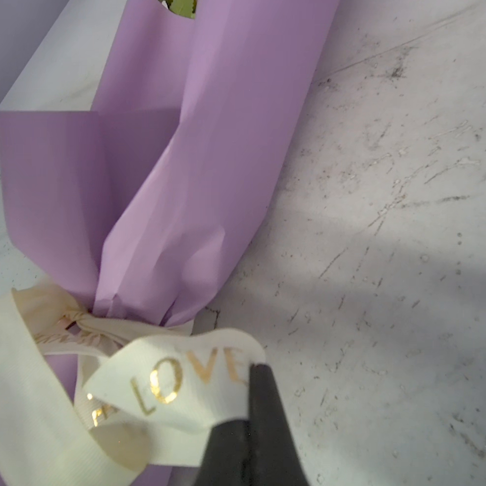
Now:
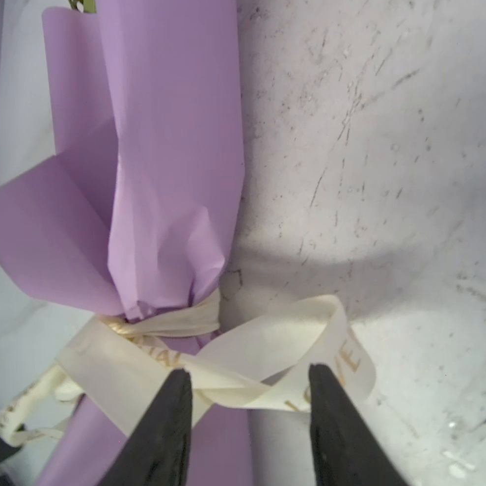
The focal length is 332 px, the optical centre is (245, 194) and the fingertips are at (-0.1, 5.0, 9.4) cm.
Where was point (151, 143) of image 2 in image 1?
[207, 142]
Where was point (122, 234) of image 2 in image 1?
[135, 219]
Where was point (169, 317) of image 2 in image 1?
[136, 328]
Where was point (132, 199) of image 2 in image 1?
[163, 188]
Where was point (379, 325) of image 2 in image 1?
[353, 435]
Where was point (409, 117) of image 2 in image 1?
[447, 236]
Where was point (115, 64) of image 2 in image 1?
[203, 55]
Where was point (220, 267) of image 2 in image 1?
[208, 298]
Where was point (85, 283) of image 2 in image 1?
[72, 251]
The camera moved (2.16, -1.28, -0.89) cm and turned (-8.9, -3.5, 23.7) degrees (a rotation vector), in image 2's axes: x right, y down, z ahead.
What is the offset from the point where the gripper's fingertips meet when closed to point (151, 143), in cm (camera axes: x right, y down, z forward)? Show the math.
In image 1: (207, 142)
Lens distortion: small
Corrected for the turn = (207, 142) rotated by (8.9, 3.5, -23.7) degrees = (197, 106)
Disparity in x = 197 - 151 = 46 px
Pixels from centre = 197 - 245 = -48 px
Depth = (focal length × move right - pixels from centre × move ahead) / disparity = (332 × 2.16 - (-48) × (-0.89)) / 46 = (717.12 - 42.72) / 46 = 674.4 / 46 = 14.7 cm
Right of the camera ≈ -4.2 cm
Down from the camera ≈ -2.1 cm
Offset = (right, down, depth) - fingertips = (-4.2, -2.1, 14.7) - (-0.1, 5.0, 9.4) = (-4.1, -7.1, 5.3) cm
Between the fingers? no
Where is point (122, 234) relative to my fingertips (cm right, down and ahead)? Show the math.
In image 1: (135, 219)
Lens distortion: small
Corrected for the turn = (135, 219) rotated by (8.9, 3.5, -23.7) degrees = (166, 206)
Disparity in x = 166 - 122 = 44 px
Pixels from centre = 166 - 245 = -79 px
Depth = (focal length × move right - pixels from centre × move ahead) / disparity = (332 × 2.16 - (-79) × (-0.89)) / 44 = (717.12 - 70.31) / 44 = 646.81 / 44 = 14.7 cm
Right of the camera = (x - centre x) × depth / focal length = (122 - 245) × 14.7 / 332 = -5.4 cm
Down from the camera = (y - centre y) × depth / focal length = (234 - 194) × 14.7 / 332 = 1.8 cm
Offset = (right, down, depth) - fingertips = (-5.4, 1.8, 14.7) - (-0.1, 5.0, 9.4) = (-5.3, -3.2, 5.3) cm
Between the fingers? no
